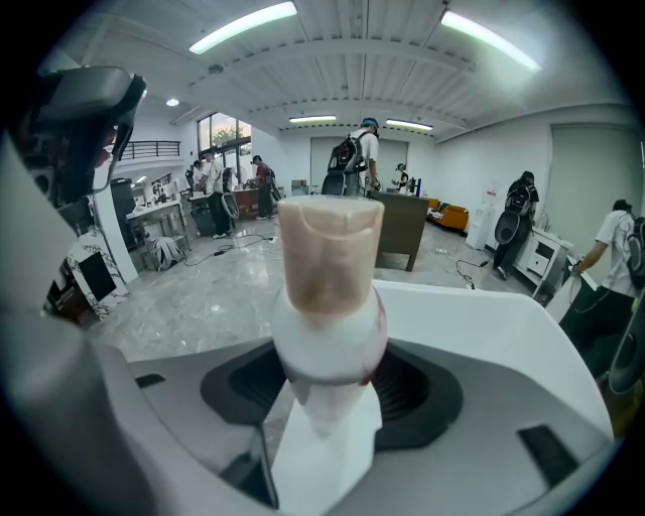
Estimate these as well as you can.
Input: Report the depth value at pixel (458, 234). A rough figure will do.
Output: 10 ft
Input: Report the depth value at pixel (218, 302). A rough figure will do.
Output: 3 ft
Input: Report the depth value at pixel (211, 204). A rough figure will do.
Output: 7 ft
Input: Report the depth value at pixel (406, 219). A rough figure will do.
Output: 4 ft
